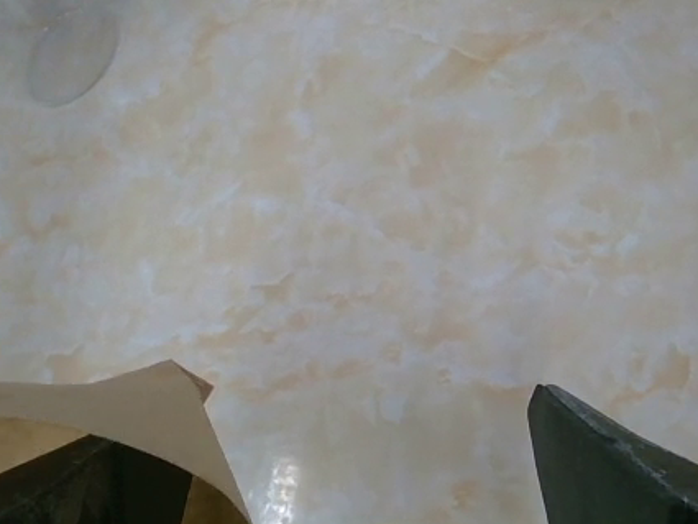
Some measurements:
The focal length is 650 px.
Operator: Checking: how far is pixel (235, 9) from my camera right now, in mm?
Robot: 467
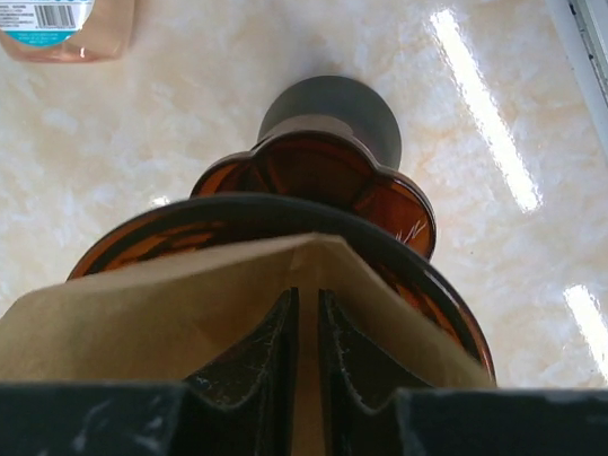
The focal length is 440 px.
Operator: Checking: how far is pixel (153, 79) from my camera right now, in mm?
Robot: 288
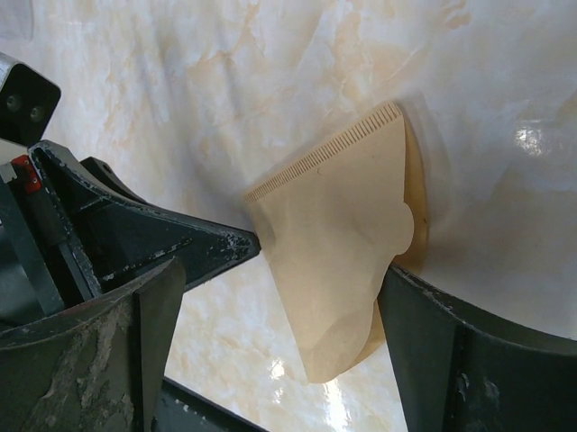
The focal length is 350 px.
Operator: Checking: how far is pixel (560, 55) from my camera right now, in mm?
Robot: 101
